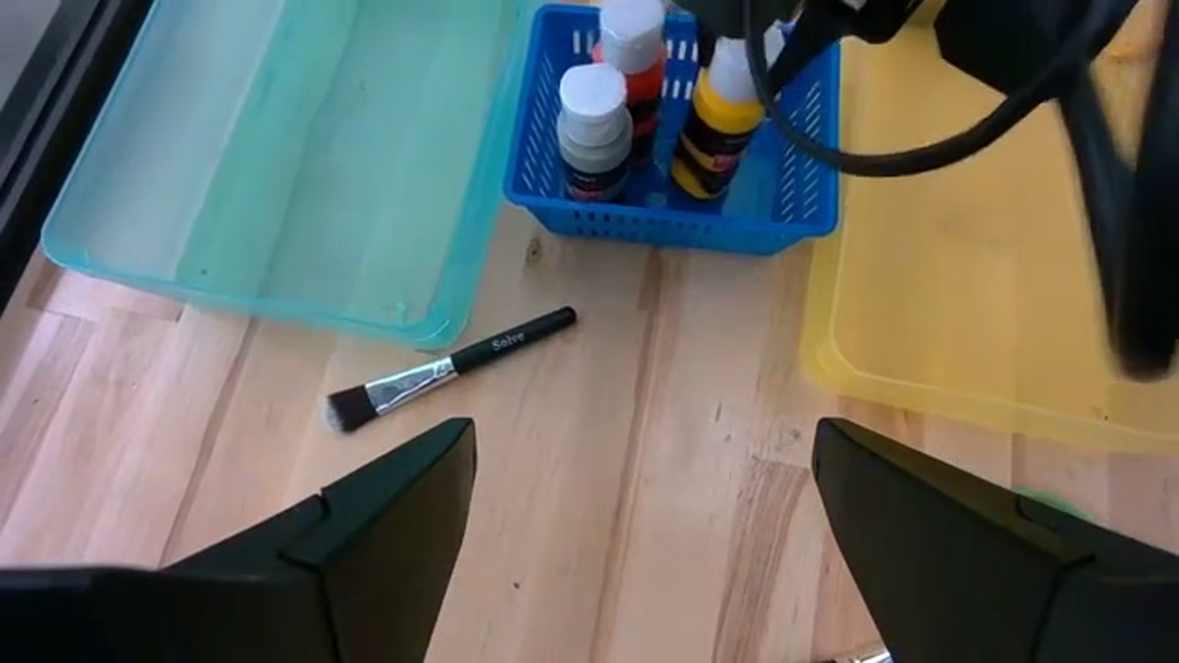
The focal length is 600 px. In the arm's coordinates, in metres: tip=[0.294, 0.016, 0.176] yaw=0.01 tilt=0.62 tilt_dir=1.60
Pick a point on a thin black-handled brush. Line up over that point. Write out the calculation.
Thin black-handled brush: pixel (365, 402)
Spot straight below the gripper: (623, 482)
Error right in the picture ≈ -0.130 m
Error up in the picture ≈ 0.039 m
Picture right, in the arm's axes = (cos(yaw), sin(yaw)) = (cos(0.01), sin(0.01)) = (1.000, 0.010)
Picture up, in the arm's axes = (-sin(yaw), cos(yaw)) = (-0.010, 1.000)
Move = error right · picture right + error up · picture up = -0.130 · (1.000, 0.010) + 0.039 · (-0.010, 1.000) = (-0.130, 0.038) m
New position = tip + move = (0.294, 0.016) + (-0.130, 0.038) = (0.164, 0.054) m
Distance to move = √((-0.130)² + 0.038²) = 0.135 m
Lined up already (within 0.02 m)? 0.135 ≥ 0.02, so no
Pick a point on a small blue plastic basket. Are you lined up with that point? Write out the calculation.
Small blue plastic basket: pixel (776, 172)
Spot straight below the gripper: (623, 482)
Error right in the picture ≈ 0.089 m
Error up in the picture ≈ 0.169 m
Picture right, in the arm's axes = (cos(yaw), sin(yaw)) = (cos(0.01), sin(0.01)) = (1.000, 0.010)
Picture up, in the arm's axes = (-sin(yaw), cos(yaw)) = (-0.010, 1.000)
Move = error right · picture right + error up · picture up = 0.089 · (1.000, 0.010) + 0.169 · (-0.010, 1.000) = (0.087, 0.170) m
New position = tip + move = (0.294, 0.016) + (0.087, 0.170) = (0.381, 0.186) m
Distance to move = √(0.087² + 0.170²) = 0.191 m
Lined up (within 0.02 m)? 0.191 ≥ 0.02, so no
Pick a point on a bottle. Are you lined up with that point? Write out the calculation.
Bottle: pixel (726, 113)
Spot straight below the gripper: (623, 482)
Error right in the picture ≈ 0.046 m
Error up in the picture ≈ 0.155 m
Picture right, in the arm's axes = (cos(yaw), sin(yaw)) = (cos(0.01), sin(0.01)) = (1.000, 0.010)
Picture up, in the arm's axes = (-sin(yaw), cos(yaw)) = (-0.010, 1.000)
Move = error right · picture right + error up · picture up = 0.046 · (1.000, 0.010) + 0.155 · (-0.010, 1.000) = (0.044, 0.155) m
New position = tip + move = (0.294, 0.016) + (0.044, 0.155) = (0.338, 0.171) m
Distance to move = √(0.044² + 0.155²) = 0.161 m
Lined up (within 0.02 m)? 0.161 ≥ 0.02, so no
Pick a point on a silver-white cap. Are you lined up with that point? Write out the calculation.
Silver-white cap: pixel (632, 30)
Spot straight below the gripper: (623, 482)
Error right in the picture ≈ 0.004 m
Error up in the picture ≈ 0.176 m
Picture right, in the arm's axes = (cos(yaw), sin(yaw)) = (cos(0.01), sin(0.01)) = (1.000, 0.010)
Picture up, in the arm's axes = (-sin(yaw), cos(yaw)) = (-0.010, 1.000)
Move = error right · picture right + error up · picture up = 0.004 · (1.000, 0.010) + 0.176 · (-0.010, 1.000) = (0.002, 0.176) m
New position = tip + move = (0.294, 0.016) + (0.002, 0.176) = (0.296, 0.192) m
Distance to move = √(0.002² + 0.176²) = 0.176 m
Lined up (within 0.02 m)? 0.176 ≥ 0.02, so no
